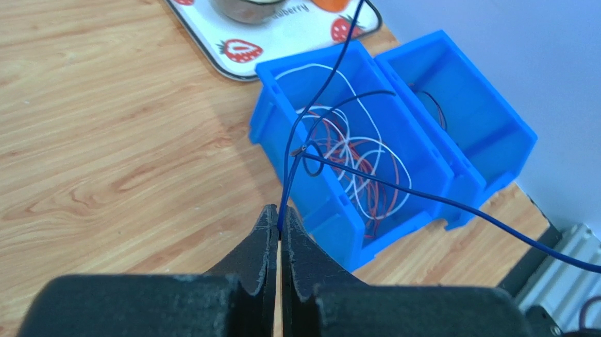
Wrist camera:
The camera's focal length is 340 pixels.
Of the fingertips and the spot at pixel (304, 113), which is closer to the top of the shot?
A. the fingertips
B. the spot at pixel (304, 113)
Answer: B. the spot at pixel (304, 113)
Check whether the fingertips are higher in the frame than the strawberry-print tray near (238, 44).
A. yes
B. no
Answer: B. no
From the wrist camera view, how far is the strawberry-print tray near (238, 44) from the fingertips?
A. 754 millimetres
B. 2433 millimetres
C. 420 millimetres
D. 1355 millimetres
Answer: C. 420 millimetres
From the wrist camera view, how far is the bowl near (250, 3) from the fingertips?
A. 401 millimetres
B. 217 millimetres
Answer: A. 401 millimetres
